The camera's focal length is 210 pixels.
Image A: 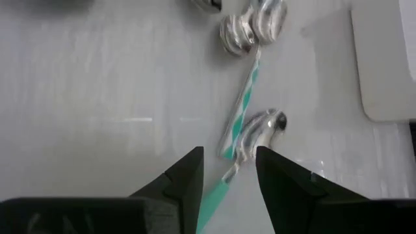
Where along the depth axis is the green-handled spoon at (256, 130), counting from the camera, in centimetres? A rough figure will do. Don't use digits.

eighteen centimetres

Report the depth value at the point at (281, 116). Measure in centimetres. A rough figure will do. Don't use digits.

nineteen centimetres

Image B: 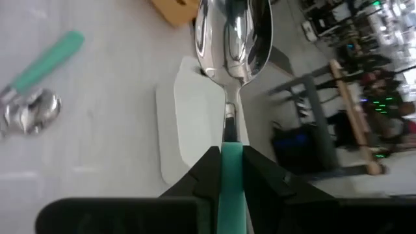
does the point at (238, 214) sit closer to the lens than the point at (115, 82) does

yes

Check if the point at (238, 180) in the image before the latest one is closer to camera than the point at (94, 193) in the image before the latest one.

no

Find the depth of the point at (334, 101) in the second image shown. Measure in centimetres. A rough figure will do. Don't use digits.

two hundred thirty-eight centimetres

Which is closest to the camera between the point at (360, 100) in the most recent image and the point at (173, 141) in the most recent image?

the point at (173, 141) in the most recent image

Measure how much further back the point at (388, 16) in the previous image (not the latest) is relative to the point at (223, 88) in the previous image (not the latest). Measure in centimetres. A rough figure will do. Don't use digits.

six centimetres

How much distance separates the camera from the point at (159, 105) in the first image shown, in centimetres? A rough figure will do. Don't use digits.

sixteen centimetres

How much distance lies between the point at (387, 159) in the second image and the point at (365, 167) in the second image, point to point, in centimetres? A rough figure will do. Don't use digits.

forty-four centimetres

